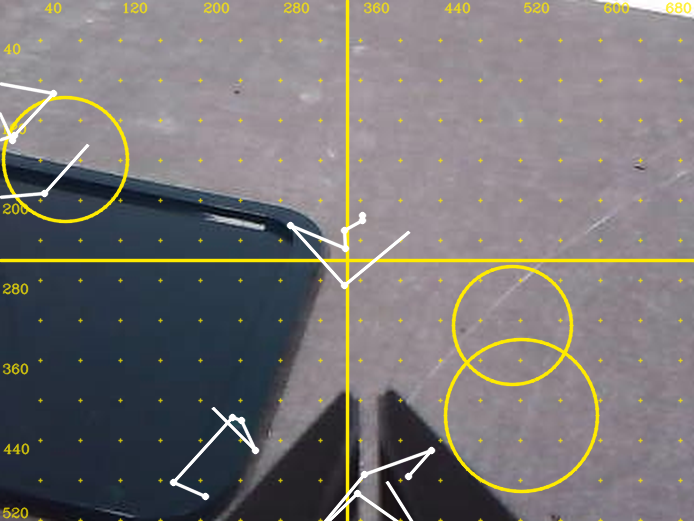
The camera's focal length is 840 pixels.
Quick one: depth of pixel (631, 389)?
30.8 cm
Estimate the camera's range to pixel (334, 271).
34.3 cm
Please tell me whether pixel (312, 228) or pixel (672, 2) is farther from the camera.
pixel (672, 2)
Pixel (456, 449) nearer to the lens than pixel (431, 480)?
no
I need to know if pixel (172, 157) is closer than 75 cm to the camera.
yes
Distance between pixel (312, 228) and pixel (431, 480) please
26.6 cm
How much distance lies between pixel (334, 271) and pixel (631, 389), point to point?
12.2 cm
